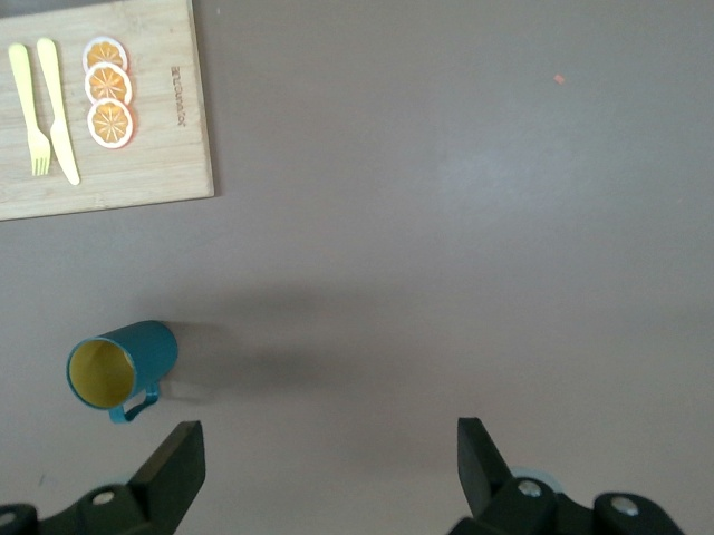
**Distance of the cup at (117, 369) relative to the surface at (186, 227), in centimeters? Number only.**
19.7

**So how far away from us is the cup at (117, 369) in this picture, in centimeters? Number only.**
53.6

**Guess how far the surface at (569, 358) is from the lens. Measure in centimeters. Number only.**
51.0

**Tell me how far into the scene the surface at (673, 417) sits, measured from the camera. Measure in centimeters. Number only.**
50.5

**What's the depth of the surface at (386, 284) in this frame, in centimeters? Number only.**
52.2

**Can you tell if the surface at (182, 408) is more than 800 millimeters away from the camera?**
no

